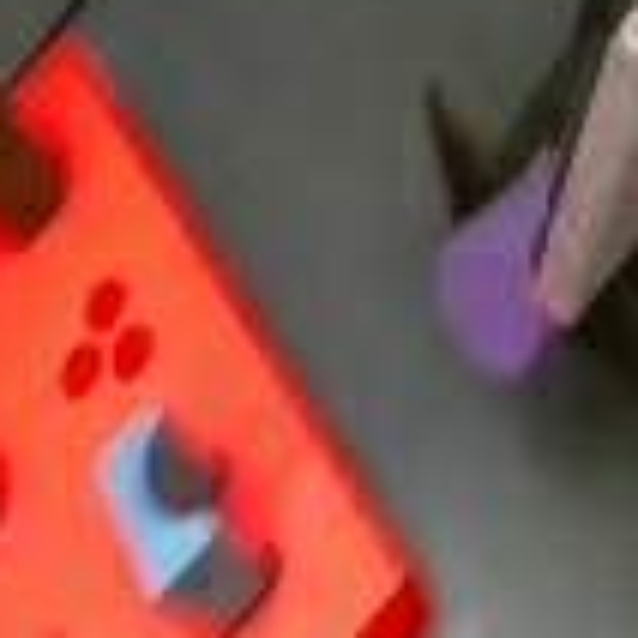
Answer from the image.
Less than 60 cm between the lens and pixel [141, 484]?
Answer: yes
